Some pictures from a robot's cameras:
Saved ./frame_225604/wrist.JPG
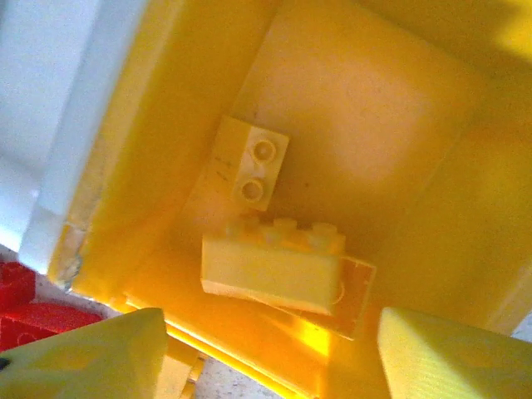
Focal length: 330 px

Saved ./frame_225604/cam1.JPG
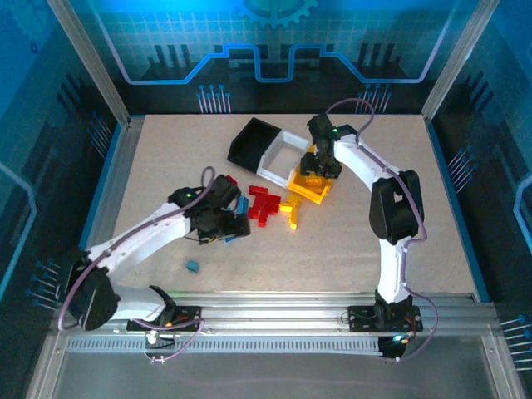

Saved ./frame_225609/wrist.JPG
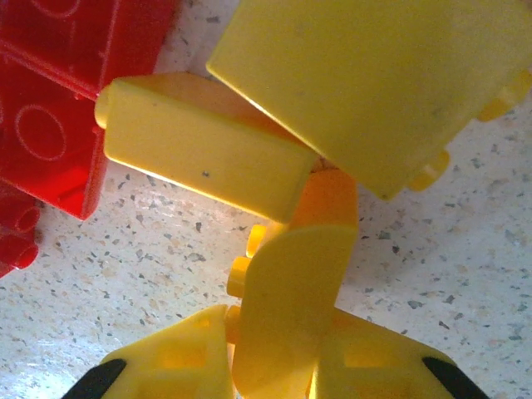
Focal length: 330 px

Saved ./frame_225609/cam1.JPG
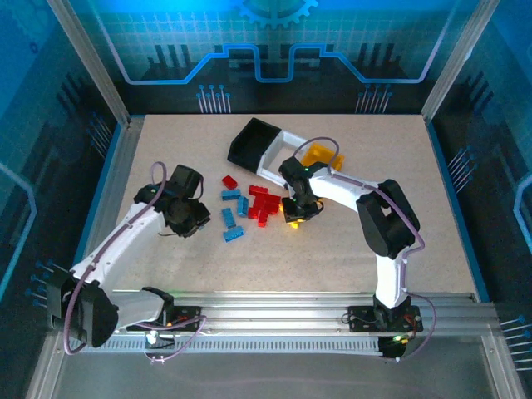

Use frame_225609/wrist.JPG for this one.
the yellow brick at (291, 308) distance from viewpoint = 7.0 centimetres
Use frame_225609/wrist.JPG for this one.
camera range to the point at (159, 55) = 8.3 centimetres
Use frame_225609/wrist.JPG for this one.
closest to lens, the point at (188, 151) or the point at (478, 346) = the point at (188, 151)
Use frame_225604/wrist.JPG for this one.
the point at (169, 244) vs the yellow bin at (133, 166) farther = the point at (169, 244)
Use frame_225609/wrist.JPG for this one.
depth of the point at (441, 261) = 9.3 centimetres
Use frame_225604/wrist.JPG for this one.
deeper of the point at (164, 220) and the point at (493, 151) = the point at (164, 220)
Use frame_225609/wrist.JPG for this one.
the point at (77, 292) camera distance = 12.6 centimetres
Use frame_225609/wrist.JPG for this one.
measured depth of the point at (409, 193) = 8.6 centimetres
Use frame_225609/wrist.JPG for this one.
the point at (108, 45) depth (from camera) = 6.1 centimetres
